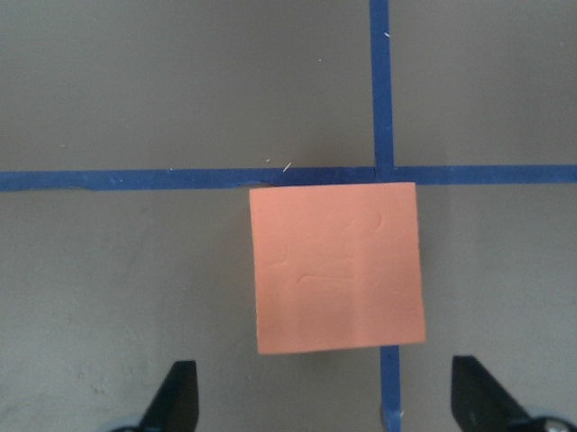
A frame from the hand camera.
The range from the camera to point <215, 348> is 206mm.
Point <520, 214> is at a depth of 217mm.
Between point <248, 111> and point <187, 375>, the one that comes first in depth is point <187, 375>.
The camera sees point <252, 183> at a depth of 208mm.
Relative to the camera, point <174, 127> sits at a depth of 205mm.
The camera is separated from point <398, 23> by 214mm.
